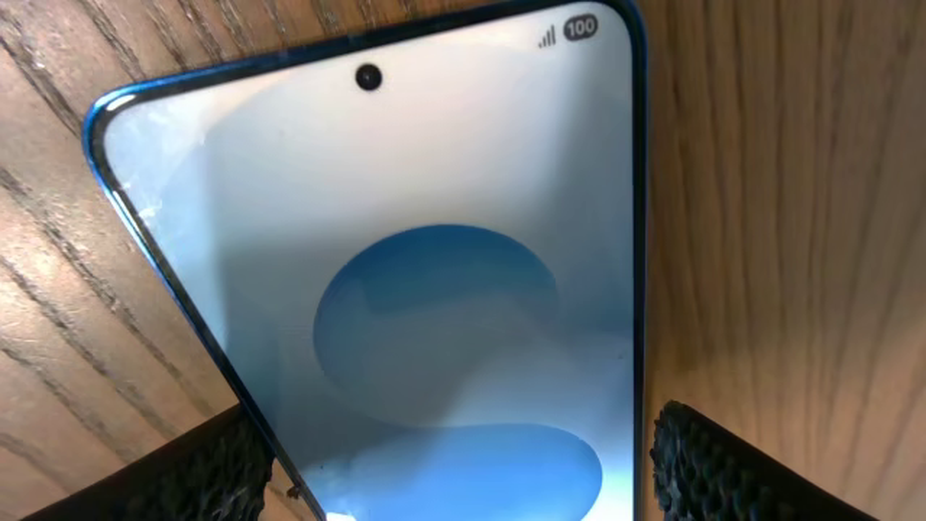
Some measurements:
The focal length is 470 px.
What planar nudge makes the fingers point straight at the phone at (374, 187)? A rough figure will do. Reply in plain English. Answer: It needs 0 in to the left and 2 in up.
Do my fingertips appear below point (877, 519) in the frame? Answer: No.
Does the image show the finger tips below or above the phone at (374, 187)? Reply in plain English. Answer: The finger tips appear below the phone at (374, 187) in the image.
